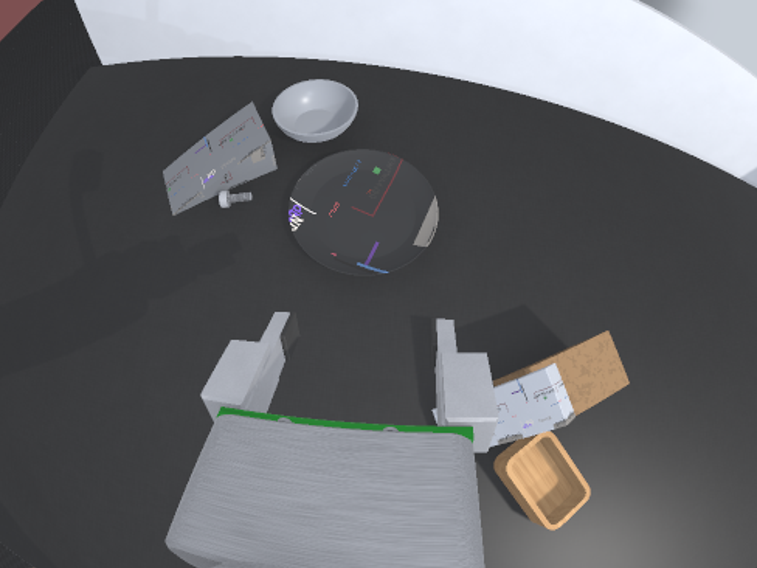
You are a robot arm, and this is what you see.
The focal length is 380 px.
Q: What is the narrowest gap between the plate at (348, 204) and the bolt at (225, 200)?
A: 4.7 cm
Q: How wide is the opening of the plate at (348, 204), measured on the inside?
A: 16.1 cm
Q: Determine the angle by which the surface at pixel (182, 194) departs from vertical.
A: 70 deg
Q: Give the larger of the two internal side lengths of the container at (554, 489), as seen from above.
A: 8.2 cm
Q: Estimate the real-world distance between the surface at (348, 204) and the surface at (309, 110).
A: 16.2 cm
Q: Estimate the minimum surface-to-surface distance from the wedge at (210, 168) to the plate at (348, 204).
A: 4.0 cm
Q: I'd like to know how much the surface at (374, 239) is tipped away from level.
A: 0 deg
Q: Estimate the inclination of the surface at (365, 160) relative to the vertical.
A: 66 deg
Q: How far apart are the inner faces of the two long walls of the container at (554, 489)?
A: 4.9 cm
